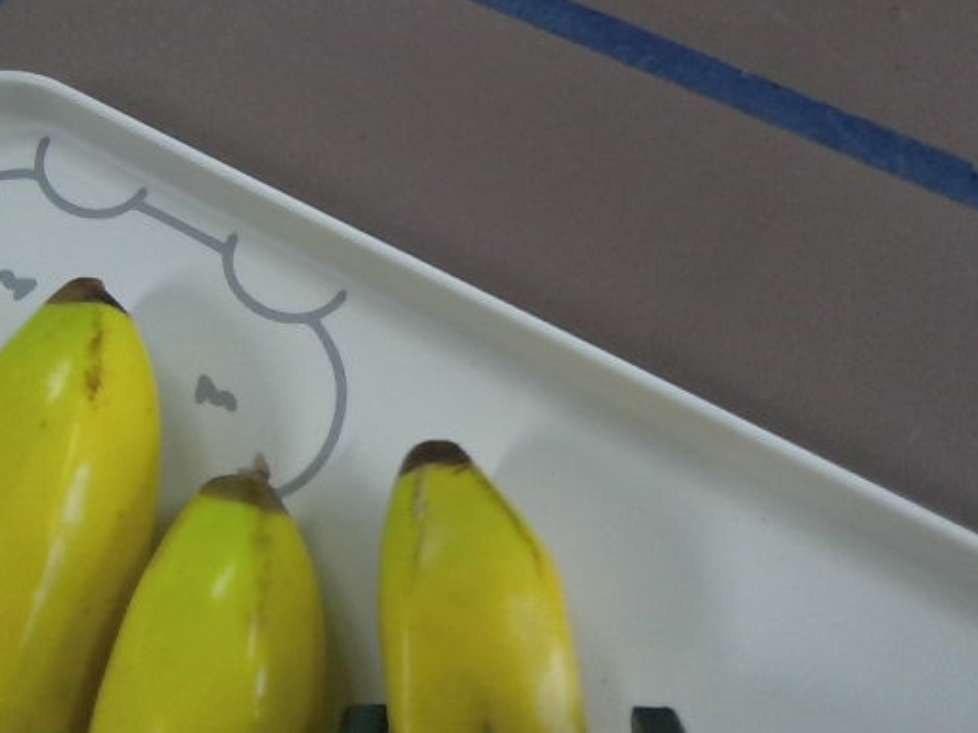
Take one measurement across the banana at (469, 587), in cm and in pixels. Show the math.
Real size ≈ 2.9 cm
Edges: (380, 593), (559, 583)
Size in the image = √((559 - 380)² + (593 - 583)²) = 179 px
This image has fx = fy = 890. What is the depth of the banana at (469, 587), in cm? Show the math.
Distance = focal length · real size / size in the image = 890 · 2.9 / 179 = 14.4 cm
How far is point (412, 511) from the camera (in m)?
0.149
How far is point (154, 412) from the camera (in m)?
0.180
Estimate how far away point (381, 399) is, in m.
0.190
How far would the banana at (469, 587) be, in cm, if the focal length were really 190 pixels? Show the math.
Distance = focal length · real size / size in the image = 190 · 2.9 / 179 = 3.1 cm
